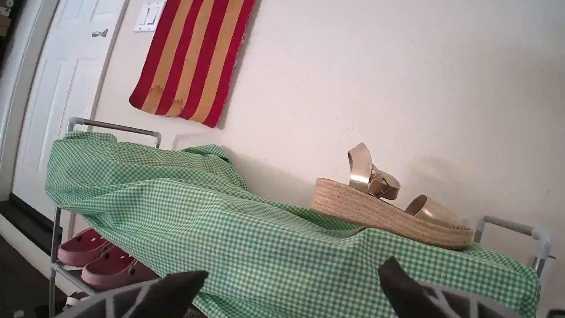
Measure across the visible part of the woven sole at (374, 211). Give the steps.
True span ≈ 24.7 cm
Edges: (314, 193), (471, 241)
Span in pixels = √((471 - 314)² + (241 - 193)²) = 164 px
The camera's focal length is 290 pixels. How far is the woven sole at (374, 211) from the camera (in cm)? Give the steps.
Distance from the camera = focal length × true span / span in pixels = 290 × 24.7 / 164 = 43.7 cm
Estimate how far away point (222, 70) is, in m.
0.792
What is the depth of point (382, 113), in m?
0.648
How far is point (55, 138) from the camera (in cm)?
122.9
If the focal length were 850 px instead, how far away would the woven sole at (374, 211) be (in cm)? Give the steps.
Distance from the camera = focal length × true span / span in pixels = 850 × 24.7 / 164 = 128.0 cm
